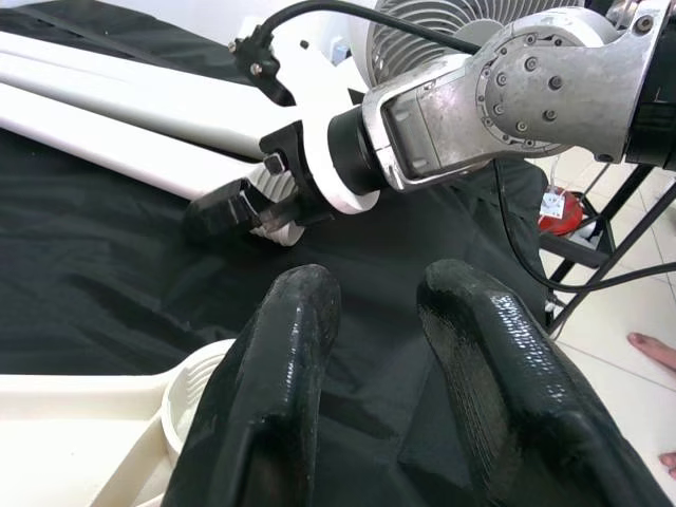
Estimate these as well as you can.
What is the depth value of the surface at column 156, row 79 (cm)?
35.5 cm

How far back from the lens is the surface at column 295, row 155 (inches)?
9.3 in

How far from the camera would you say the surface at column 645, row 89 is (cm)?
16.4 cm

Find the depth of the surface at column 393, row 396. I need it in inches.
9.6 in

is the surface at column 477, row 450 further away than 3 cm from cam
yep

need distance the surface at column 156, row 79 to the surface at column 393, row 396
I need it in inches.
12.2 in

